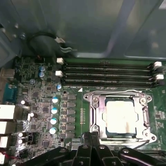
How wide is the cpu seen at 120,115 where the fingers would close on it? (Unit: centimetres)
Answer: About 5.0 cm.
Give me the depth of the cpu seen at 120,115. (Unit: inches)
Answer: 7.6 in from the camera.
